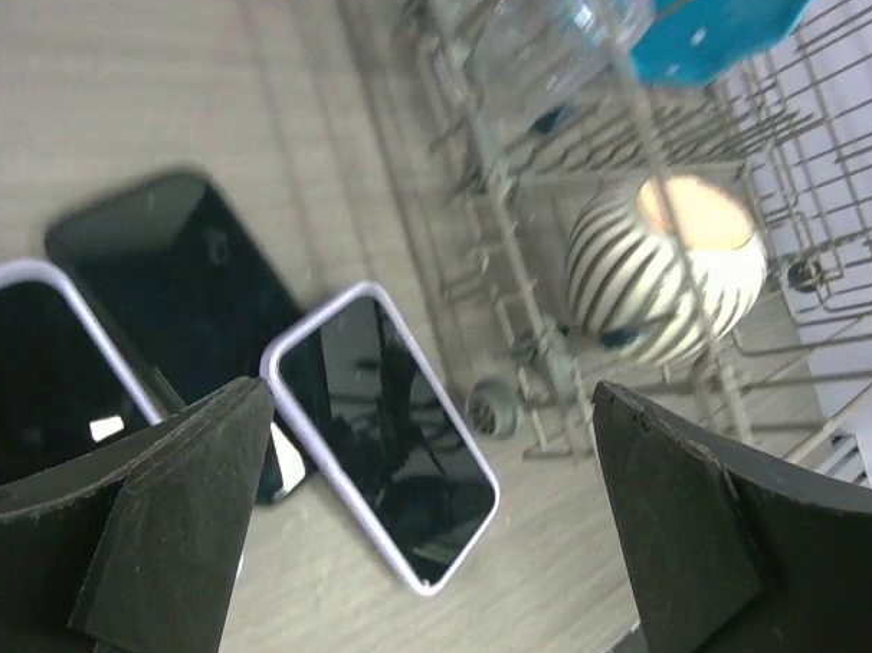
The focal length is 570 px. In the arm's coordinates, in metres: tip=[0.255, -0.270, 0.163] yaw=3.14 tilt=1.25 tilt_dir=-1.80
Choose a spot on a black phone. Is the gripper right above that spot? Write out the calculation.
Black phone: pixel (177, 304)
Where the gripper would land: (258, 443)
Offset right in the image ≈ -0.045 m
Offset up in the image ≈ 0.055 m
Image right, in the arm's axes = (cos(yaw), sin(yaw)) = (cos(3.14), sin(3.14)) = (-1.000, 0.002)
Image up, in the arm's axes = (-sin(yaw), cos(yaw)) = (-0.002, -1.000)
Move = offset right × image right + offset up × image up = -0.045 × (-1.000, 0.002) + 0.055 × (-0.002, -1.000) = (0.045, -0.055) m
New position = tip + move = (0.255, -0.270) + (0.045, -0.055) = (0.300, -0.325) m
Length of the move = √(0.045² + (-0.055)²) = 0.071 m
Lined up (within 0.02 m)? 0.071 ≥ 0.02, so no
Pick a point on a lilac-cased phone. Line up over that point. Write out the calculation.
Lilac-cased phone: pixel (379, 433)
Where the gripper would land: (258, 443)
Offset right in the image ≈ 0.051 m
Offset up in the image ≈ 0.006 m
Image right, in the arm's axes = (cos(yaw), sin(yaw)) = (cos(3.14), sin(3.14)) = (-1.000, 0.002)
Image up, in the arm's axes = (-sin(yaw), cos(yaw)) = (-0.002, -1.000)
Move = offset right × image right + offset up × image up = 0.051 × (-1.000, 0.002) + 0.006 × (-0.002, -1.000) = (-0.051, -0.006) m
New position = tip + move = (0.255, -0.270) + (-0.051, -0.006) = (0.204, -0.276) m
Length of the move = √((-0.051)² + (-0.006)²) = 0.051 m
Lined up already (within 0.02 m)? 0.051 ≥ 0.02, so no
